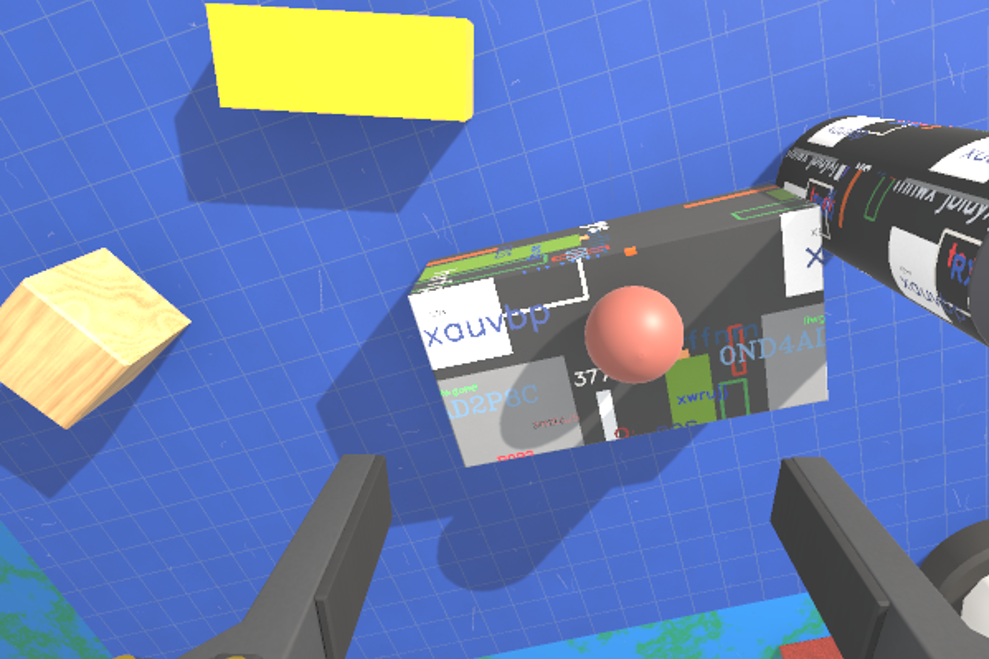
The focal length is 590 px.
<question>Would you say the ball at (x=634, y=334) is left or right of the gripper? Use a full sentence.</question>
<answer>In the photo, the ball at (x=634, y=334) is found to the right of the gripper.</answer>
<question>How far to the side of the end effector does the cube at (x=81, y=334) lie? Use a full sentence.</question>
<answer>The off-center distance of the cube at (x=81, y=334) from the gripper centerline is 19.5cm to the left.</answer>
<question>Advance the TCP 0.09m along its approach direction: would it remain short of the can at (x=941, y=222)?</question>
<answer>no</answer>
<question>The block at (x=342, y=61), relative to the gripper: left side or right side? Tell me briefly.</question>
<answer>The block at (x=342, y=61) lies to the gripper's left.</answer>
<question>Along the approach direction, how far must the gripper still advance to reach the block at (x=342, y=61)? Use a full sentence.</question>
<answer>The block at (x=342, y=61) lies ahead of the gripper tips, along the gripper axis, by 12.9cm.</answer>
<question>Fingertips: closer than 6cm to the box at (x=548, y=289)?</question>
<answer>no</answer>
